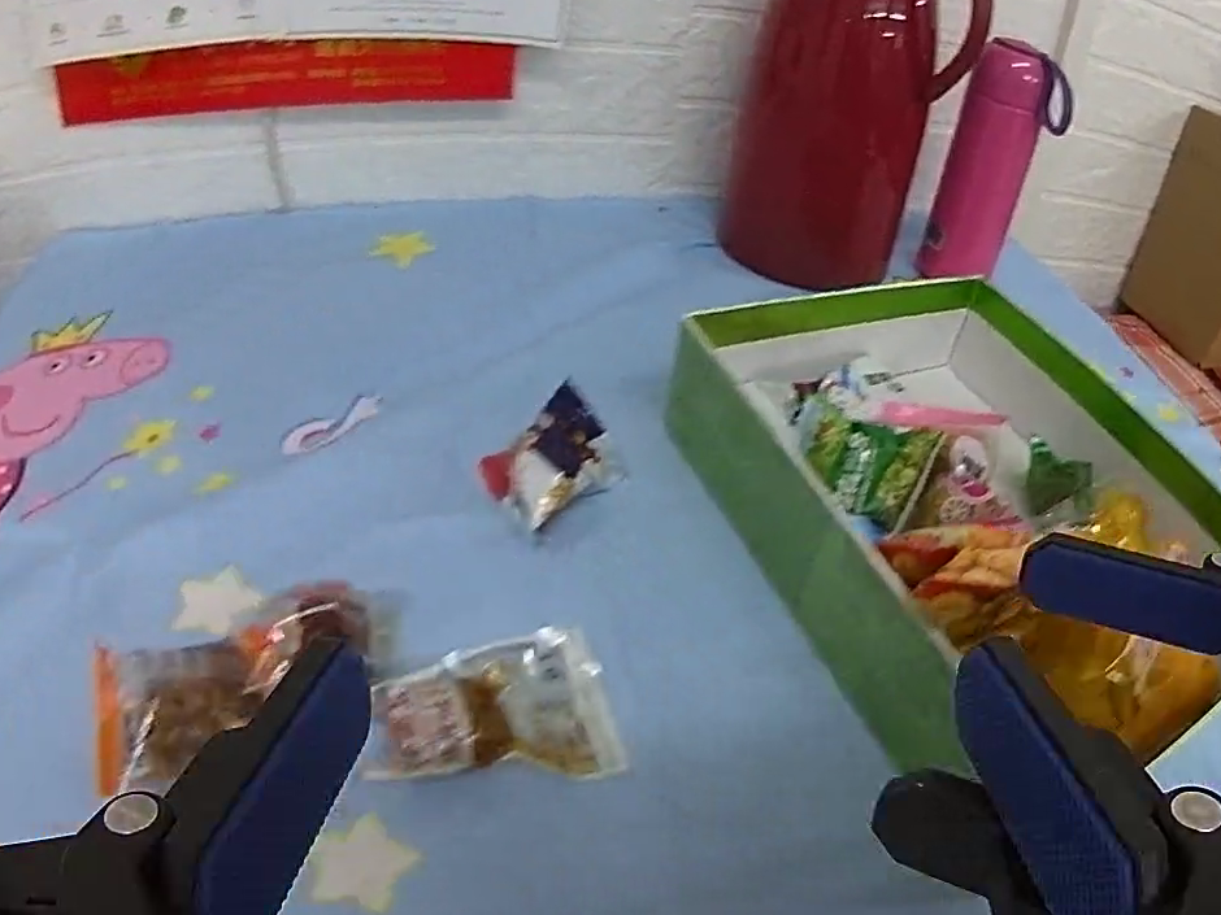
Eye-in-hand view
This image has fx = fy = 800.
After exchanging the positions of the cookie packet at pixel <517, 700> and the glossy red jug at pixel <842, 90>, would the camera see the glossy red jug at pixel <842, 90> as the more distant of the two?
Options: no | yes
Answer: no
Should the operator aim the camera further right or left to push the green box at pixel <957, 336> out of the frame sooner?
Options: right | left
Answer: left
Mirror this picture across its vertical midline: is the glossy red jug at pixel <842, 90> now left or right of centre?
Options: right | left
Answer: left
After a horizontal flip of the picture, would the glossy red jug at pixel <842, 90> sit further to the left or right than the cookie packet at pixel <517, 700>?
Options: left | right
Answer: left
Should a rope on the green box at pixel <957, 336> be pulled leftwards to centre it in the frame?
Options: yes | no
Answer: yes
